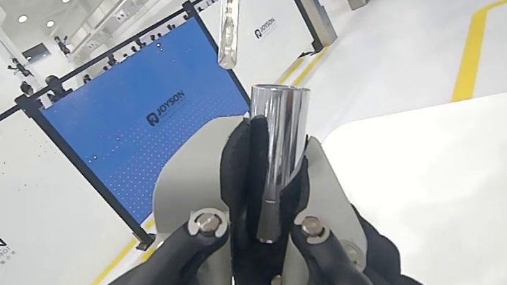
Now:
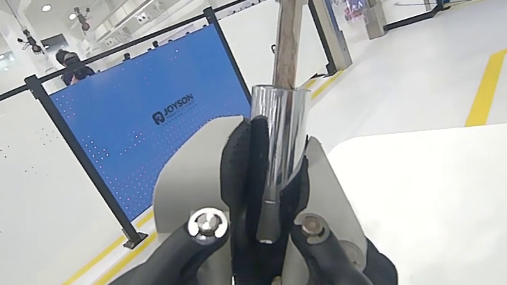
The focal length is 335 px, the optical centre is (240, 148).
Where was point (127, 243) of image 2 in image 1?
[140, 245]
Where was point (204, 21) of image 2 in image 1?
[184, 15]
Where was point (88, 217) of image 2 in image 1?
[98, 225]
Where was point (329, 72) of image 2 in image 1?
[316, 49]
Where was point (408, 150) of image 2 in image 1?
[401, 132]
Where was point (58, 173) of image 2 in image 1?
[62, 186]
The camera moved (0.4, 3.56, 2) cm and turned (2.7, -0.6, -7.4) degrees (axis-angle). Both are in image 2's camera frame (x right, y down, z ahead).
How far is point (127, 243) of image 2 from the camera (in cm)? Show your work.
Same point in image 1: (140, 245)
Lens distortion: small
Without the rotation = (140, 245) rotated by (-2.7, 0.6, 7.4) degrees = (130, 248)
Parallax in y = 248 - 243 = 5 px, too small to triangulate
Depth ≈ 230.7 cm
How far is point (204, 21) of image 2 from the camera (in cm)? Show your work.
Same point in image 1: (184, 15)
Lens distortion: small
Without the rotation = (184, 15) rotated by (-2.7, 0.6, 7.4) degrees = (205, 27)
Parallax in y = 27 - 21 = 6 px, too small to triangulate
Depth ≈ 278.6 cm
